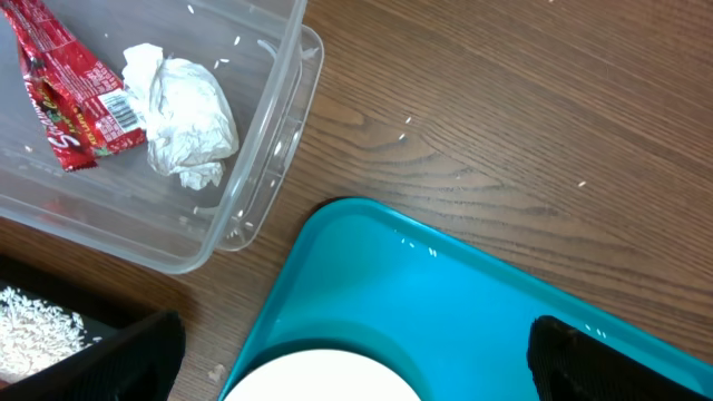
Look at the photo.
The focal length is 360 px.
Query: State the gripper-frame displacement from the fingertips to the red wrapper.
Result: left: 18.9 centimetres, then up: 3.5 centimetres, then forward: 17.8 centimetres
Query: How far must I translate sideways so my jaws align with the teal tray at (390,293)?
Result: right: 2.8 centimetres
Query: Would the hand remain short of the teal tray following a 30 centimetres forward move along its axis? Yes or no?
Result: no
